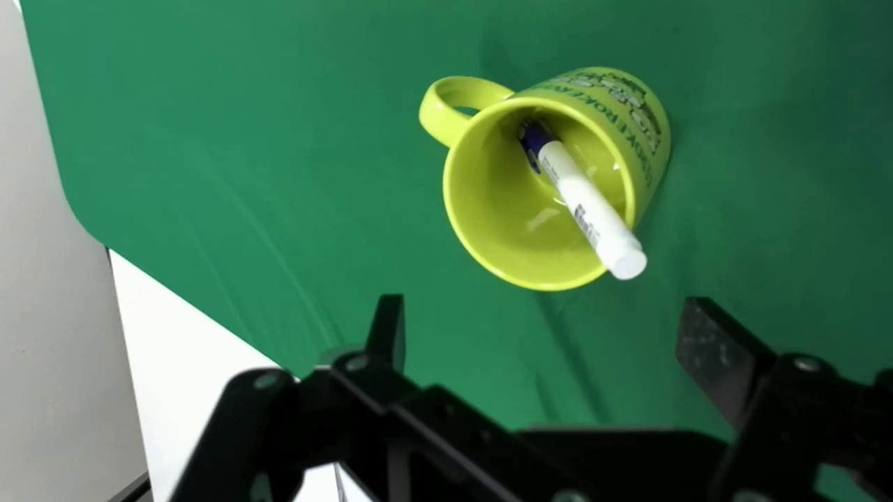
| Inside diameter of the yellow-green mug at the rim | 81 millimeters |
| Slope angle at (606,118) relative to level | 88 deg |
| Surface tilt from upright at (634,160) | 2 deg |
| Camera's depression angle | 50 deg |
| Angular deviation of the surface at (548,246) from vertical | 8 deg |
